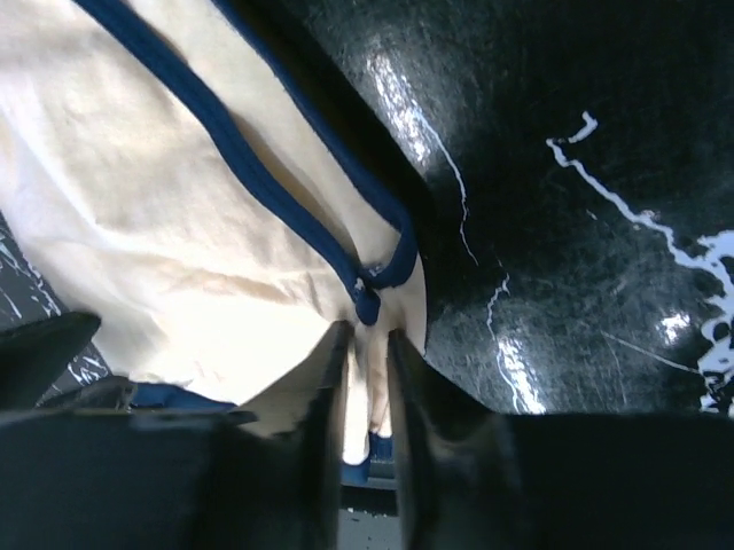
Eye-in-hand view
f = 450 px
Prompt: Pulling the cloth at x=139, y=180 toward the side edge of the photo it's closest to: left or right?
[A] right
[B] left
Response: B

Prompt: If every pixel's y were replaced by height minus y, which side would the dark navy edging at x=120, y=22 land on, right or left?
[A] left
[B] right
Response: A

